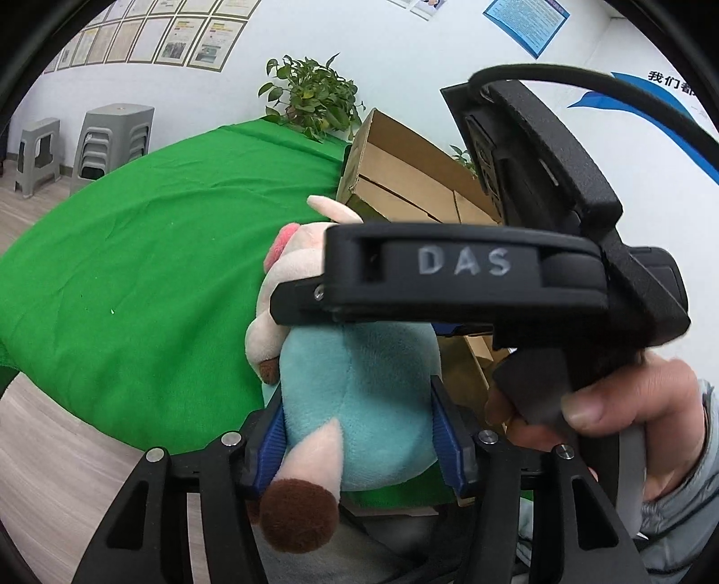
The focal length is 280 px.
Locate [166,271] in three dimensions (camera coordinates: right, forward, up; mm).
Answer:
(-164, 190, 33)

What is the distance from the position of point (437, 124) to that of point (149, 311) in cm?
163.7

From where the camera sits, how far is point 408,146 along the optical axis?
1.864 feet

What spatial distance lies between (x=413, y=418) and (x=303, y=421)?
0.04 m

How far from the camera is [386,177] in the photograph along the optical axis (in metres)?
0.52

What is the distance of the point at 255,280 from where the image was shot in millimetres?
237

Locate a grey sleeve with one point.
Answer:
[674,507]

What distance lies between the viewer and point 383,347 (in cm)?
10.0

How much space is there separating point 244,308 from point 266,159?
376 millimetres

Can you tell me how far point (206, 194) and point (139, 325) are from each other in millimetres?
200

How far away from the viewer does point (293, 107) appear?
3.545ft

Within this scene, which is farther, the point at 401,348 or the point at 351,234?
the point at 401,348

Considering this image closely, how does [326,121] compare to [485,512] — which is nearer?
[485,512]

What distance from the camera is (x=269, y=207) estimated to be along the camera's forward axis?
0.32 m

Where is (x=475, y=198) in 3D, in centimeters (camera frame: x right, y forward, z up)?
(35.0, 73.0, 33.7)

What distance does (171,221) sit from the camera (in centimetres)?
22.4

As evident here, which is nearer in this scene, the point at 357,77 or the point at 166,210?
the point at 166,210

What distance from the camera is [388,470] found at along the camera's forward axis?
9.5 centimetres
